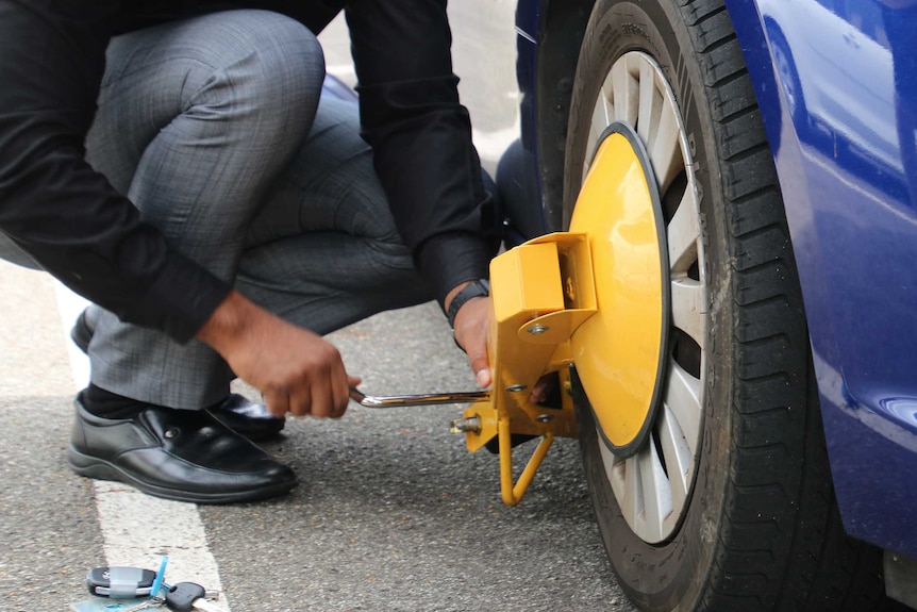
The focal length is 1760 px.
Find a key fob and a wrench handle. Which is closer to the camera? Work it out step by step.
Key fob: at (120, 582), depth ~ 177.5 cm
Wrench handle: at (417, 398), depth ~ 197.2 cm
Comparison: 177.5 < 197.2
Closer to the camera: key fob
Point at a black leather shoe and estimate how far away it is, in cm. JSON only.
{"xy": [177, 456], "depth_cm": 207.2}
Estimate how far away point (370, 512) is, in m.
2.017
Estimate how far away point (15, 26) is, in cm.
176.1
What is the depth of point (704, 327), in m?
1.563
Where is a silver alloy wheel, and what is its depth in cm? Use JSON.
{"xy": [681, 406], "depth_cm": 163.6}
